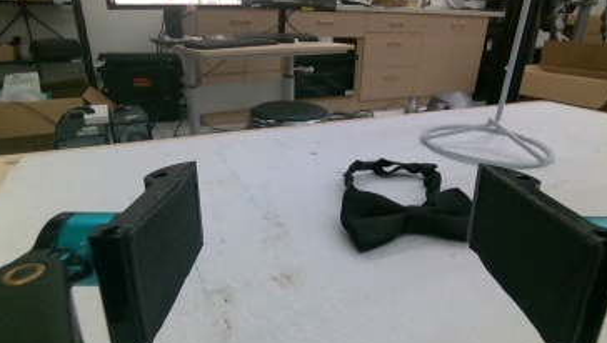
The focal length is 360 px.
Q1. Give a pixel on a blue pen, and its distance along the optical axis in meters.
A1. This photo doesn't show any blue pen.

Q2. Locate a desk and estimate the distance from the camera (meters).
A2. (264, 49), 1.47 m

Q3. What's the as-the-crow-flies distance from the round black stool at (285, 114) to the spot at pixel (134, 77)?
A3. 1.64 m

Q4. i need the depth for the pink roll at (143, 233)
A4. I can't answer that: there isn't a pink roll in the photo.

